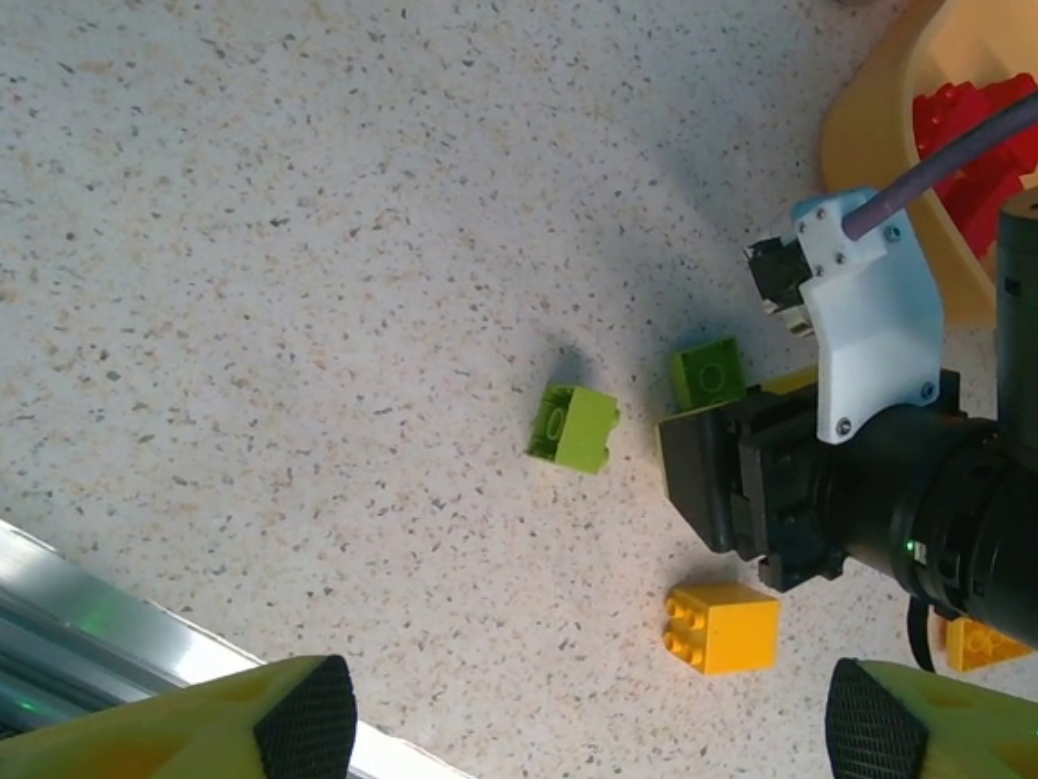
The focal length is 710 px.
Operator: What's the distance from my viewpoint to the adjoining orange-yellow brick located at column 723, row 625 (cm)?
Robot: Estimated at 30.9 centimetres.
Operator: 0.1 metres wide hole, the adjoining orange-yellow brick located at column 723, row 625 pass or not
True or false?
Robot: true
